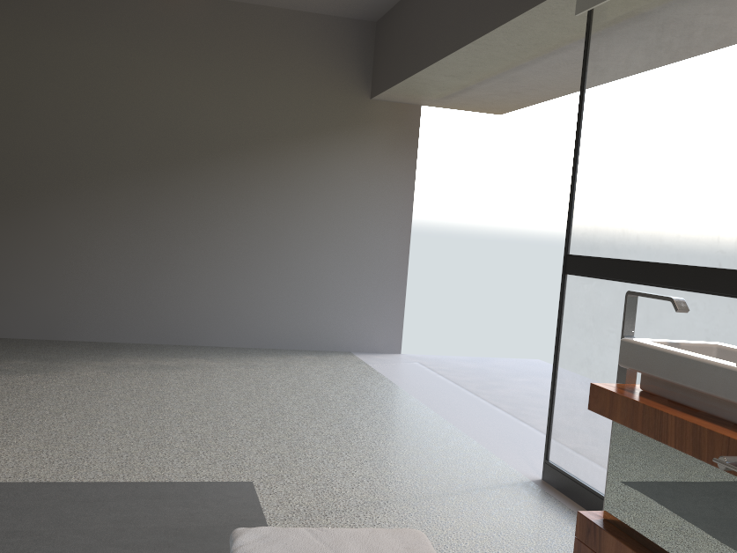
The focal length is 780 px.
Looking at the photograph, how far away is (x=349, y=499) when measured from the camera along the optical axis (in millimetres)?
3227

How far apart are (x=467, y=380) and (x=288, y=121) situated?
2.76 m

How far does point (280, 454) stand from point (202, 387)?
153 cm

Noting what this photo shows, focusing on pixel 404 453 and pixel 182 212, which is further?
pixel 182 212

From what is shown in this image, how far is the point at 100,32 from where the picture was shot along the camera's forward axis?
6.47m

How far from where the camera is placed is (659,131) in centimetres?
547

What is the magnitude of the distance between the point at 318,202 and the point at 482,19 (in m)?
2.77

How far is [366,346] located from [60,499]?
447cm

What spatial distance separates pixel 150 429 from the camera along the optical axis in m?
4.04

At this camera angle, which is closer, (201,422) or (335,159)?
(201,422)

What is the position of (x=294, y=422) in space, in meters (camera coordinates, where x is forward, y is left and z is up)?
(4.44, 0.42, -0.83)

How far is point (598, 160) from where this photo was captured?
6.05 metres

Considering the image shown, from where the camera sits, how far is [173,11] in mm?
6610

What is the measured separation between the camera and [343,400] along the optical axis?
5132mm

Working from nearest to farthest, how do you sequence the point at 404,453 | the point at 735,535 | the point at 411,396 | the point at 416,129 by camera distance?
the point at 735,535 → the point at 404,453 → the point at 411,396 → the point at 416,129

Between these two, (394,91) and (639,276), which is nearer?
(639,276)

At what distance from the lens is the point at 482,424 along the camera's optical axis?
15.6ft

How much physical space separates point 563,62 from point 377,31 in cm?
236

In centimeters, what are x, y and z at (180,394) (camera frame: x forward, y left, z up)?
(489, 118, -75)

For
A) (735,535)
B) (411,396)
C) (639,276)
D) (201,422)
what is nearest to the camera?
(735,535)

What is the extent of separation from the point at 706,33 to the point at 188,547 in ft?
25.5

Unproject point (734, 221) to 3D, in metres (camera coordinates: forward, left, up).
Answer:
(4.78, -2.22, 0.33)

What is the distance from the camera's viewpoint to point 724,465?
1708 mm
